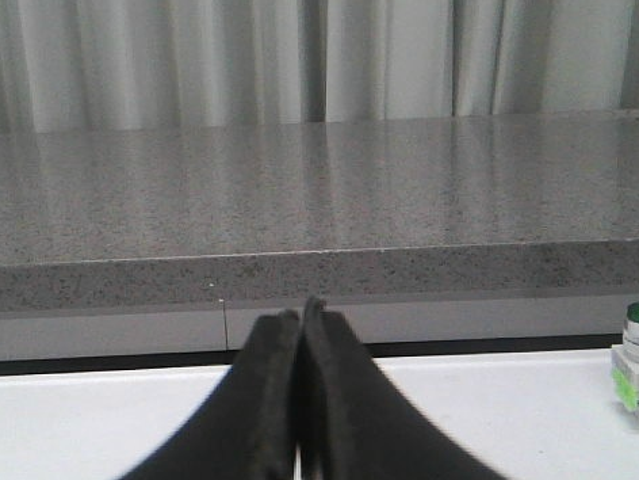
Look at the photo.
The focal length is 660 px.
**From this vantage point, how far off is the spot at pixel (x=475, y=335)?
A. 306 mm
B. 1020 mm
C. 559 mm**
C. 559 mm

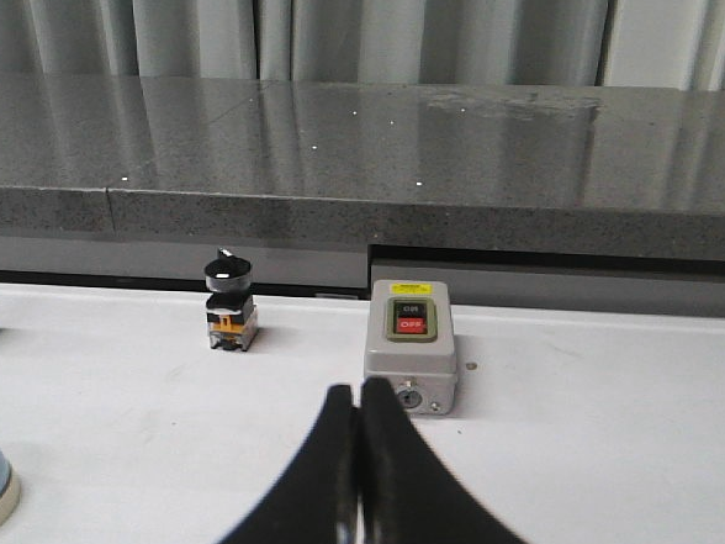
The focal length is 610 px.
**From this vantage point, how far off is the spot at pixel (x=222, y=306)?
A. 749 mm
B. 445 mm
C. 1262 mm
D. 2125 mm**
B. 445 mm

